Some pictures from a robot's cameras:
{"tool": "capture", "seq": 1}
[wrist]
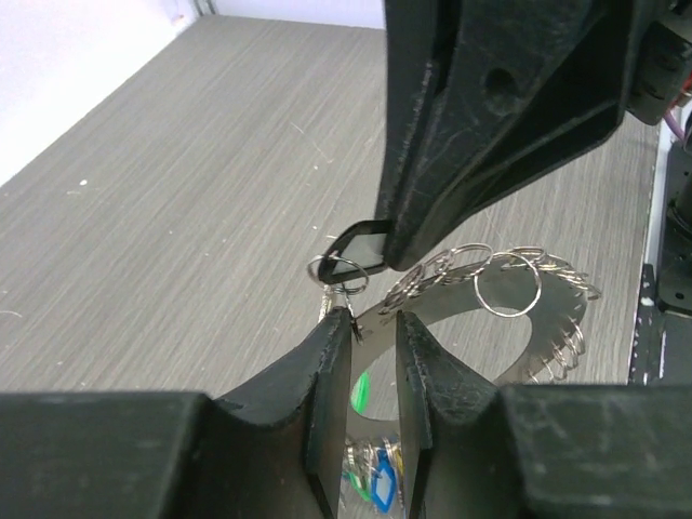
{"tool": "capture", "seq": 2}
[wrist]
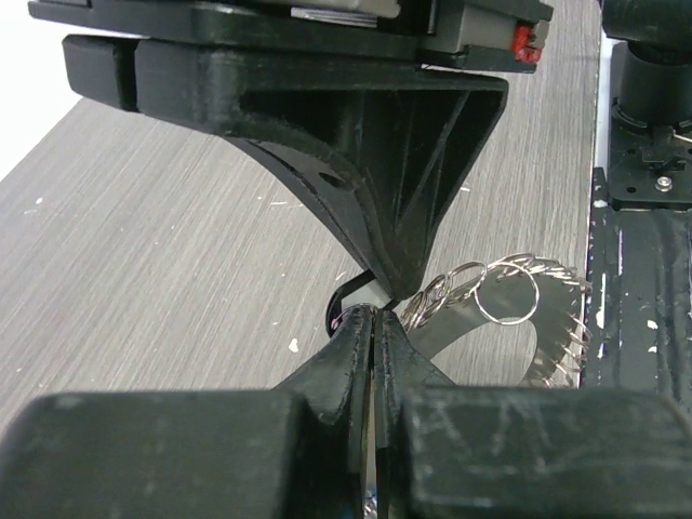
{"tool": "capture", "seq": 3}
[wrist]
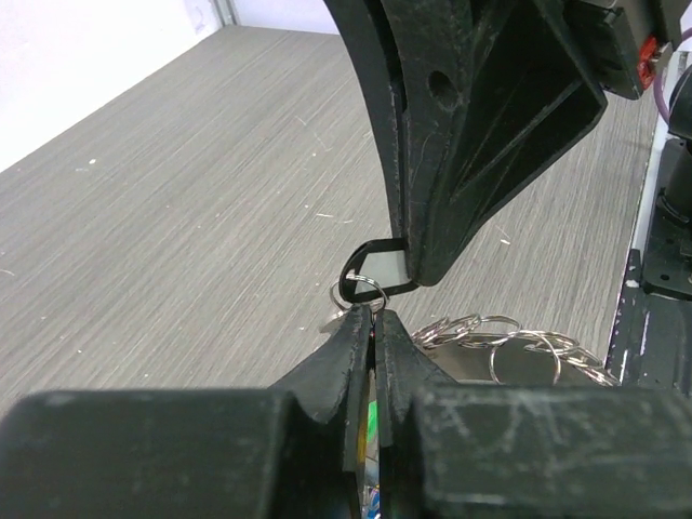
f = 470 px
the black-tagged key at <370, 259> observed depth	142 millimeters.
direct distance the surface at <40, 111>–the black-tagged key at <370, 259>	688 millimeters.
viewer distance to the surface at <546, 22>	96 millimeters.
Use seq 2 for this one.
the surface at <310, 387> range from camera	84 millimeters.
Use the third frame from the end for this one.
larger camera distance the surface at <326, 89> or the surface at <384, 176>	The surface at <326, 89>.
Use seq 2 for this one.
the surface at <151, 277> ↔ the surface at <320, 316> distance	181 millimeters.
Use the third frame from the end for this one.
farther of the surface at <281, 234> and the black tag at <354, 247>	The surface at <281, 234>.
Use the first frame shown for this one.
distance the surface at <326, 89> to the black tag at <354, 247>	519 millimeters.
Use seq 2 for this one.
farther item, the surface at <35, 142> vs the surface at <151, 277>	The surface at <35, 142>.
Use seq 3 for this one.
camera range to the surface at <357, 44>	117 millimeters.
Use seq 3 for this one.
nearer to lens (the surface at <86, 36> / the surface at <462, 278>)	The surface at <462, 278>.
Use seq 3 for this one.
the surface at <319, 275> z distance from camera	404 millimeters.
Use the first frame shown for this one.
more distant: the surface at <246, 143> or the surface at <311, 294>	The surface at <246, 143>.
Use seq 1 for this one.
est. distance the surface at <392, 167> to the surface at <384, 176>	5 millimeters.
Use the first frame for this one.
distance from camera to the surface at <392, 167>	129 millimeters.
